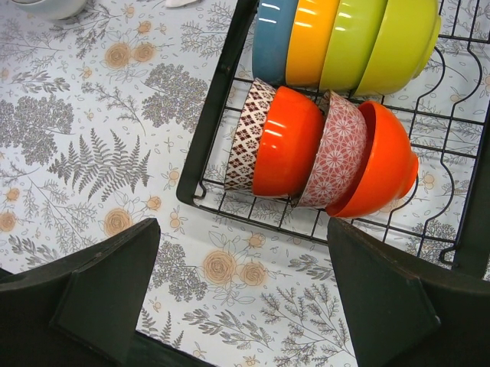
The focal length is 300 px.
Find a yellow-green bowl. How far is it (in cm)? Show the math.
Position in the image: (360, 17)
Edge pixels: (330, 39), (372, 50)
Span in the image = √((372 - 330)² + (50 - 39)²) = 43 px
True span ≈ 3.7 cm
Depth = focal length · true span / span in the image = 300 · 3.7 / 43 = 25.8 cm
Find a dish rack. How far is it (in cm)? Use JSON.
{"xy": [458, 248], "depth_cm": 29.2}
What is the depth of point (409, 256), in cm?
9.5
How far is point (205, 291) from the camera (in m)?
0.357
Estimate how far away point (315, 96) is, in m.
0.359
